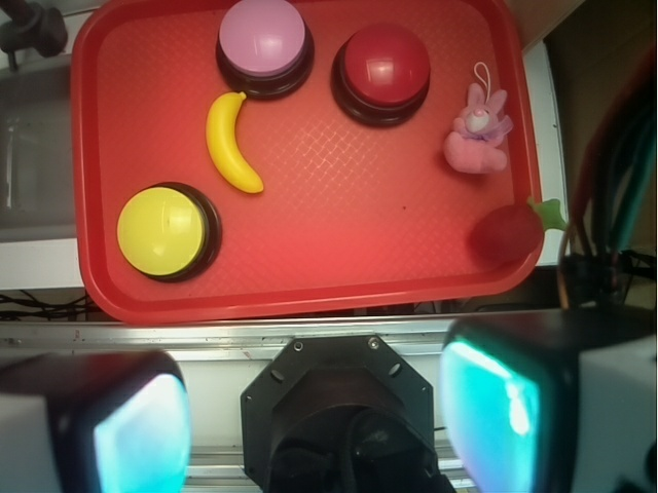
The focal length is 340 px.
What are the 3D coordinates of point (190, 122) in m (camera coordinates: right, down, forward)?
(-0.110, -0.116, 0.300)

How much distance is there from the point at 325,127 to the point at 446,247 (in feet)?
0.50

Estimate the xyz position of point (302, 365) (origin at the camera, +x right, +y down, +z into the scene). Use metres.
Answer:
(-0.008, 0.092, 0.274)

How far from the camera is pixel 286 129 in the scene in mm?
302

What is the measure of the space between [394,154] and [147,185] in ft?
0.73

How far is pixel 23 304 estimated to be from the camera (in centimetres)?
29.8

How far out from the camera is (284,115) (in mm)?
303

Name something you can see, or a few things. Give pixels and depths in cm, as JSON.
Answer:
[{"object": "small yellow toy banana", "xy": [233, 142], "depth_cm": 28.6}, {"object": "yellow button", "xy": [166, 231], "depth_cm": 26.0}, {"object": "pink plush bunny", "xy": [475, 135], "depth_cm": 28.5}, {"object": "red button", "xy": [382, 70], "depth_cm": 26.7}, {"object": "red plush strawberry", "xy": [509, 234], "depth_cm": 27.4}, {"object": "pink button", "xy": [264, 43], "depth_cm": 26.6}]

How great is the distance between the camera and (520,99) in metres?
0.29

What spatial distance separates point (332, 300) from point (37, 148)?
0.31m

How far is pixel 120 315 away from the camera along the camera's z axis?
0.28m

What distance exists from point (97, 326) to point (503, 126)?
1.302 ft

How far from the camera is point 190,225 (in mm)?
262

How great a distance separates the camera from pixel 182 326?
0.29 metres

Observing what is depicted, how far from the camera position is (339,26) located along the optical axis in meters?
0.30
